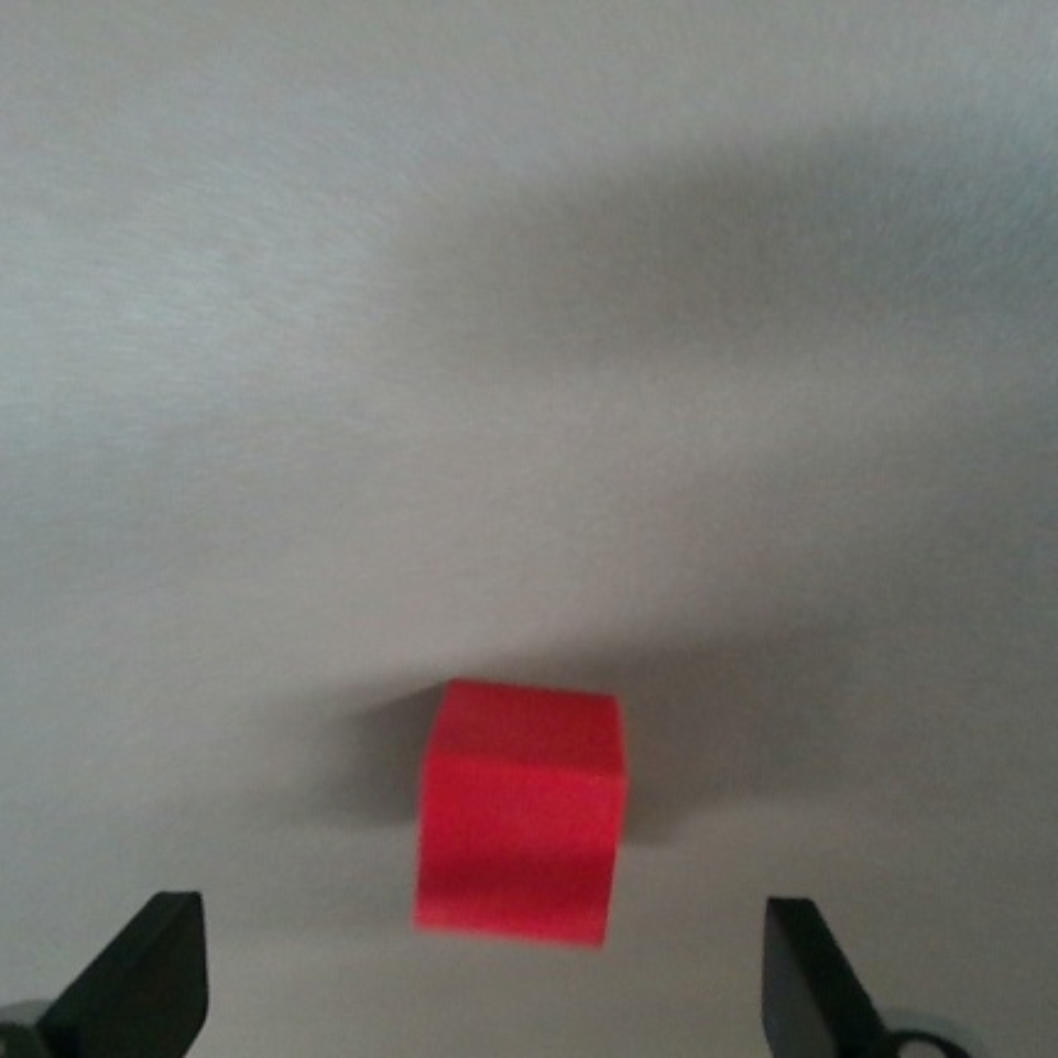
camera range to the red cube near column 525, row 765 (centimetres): 15.9
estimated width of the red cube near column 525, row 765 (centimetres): 3.4
